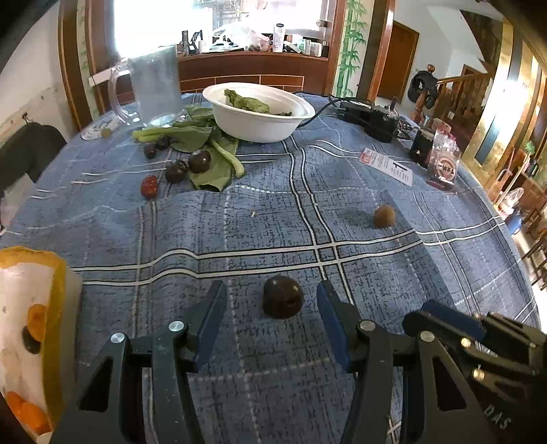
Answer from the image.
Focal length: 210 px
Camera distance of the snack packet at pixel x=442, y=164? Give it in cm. About 23.7 centimetres from the camera.
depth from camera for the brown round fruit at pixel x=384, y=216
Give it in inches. I'd say 7.0 inches.
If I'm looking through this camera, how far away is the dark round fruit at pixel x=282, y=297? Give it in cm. 12.4 centimetres or so.
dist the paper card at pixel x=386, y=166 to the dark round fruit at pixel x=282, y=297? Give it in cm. roughly 24.8 centimetres
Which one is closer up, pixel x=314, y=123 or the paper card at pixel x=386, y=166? It looks like the paper card at pixel x=386, y=166 is nearer.
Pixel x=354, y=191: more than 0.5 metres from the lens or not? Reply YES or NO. NO.
